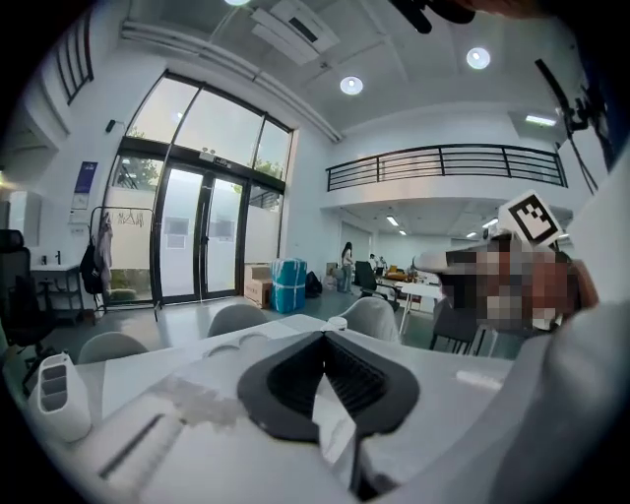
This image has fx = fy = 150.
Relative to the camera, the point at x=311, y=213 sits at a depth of 376 cm.
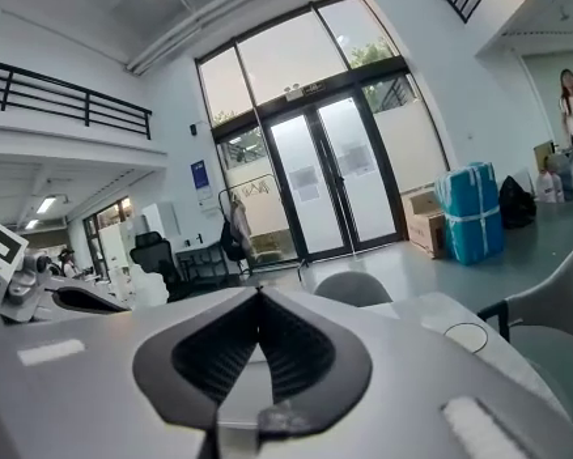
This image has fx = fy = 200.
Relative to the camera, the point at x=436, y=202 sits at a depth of 213 cm.
